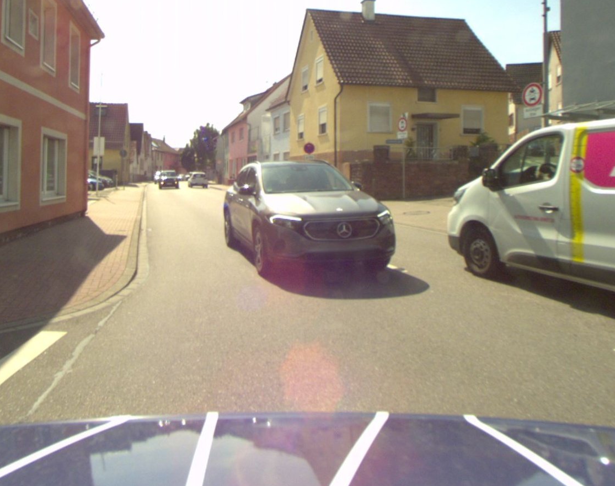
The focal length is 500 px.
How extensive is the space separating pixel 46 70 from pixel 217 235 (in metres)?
5.54

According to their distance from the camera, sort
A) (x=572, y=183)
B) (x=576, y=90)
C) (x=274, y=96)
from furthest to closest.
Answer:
(x=274, y=96)
(x=576, y=90)
(x=572, y=183)

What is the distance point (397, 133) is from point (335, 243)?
707 inches

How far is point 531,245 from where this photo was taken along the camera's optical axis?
624cm

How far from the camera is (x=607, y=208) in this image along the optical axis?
549 cm

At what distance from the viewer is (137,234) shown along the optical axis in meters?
12.1

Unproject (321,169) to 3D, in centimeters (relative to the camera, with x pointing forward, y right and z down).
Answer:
(2645, 53, -390)

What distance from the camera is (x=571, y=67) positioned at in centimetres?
1304

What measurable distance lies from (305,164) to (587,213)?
78.2 feet

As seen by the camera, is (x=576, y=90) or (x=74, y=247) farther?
(x=576, y=90)

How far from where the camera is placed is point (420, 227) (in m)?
14.6

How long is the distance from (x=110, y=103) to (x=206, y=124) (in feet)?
60.2

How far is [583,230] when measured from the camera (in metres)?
5.63

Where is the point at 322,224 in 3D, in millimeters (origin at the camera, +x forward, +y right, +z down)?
(7392, 157, -286)

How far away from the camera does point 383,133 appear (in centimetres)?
2462

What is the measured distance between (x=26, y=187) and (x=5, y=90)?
6.83 feet

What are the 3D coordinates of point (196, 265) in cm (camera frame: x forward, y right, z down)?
(854, -194, 38)

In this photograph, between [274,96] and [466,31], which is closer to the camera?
[466,31]

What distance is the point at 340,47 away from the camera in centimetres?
2509

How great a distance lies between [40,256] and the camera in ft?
27.3

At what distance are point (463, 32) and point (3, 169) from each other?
89.3ft

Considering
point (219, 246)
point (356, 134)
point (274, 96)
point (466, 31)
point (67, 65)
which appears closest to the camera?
point (219, 246)
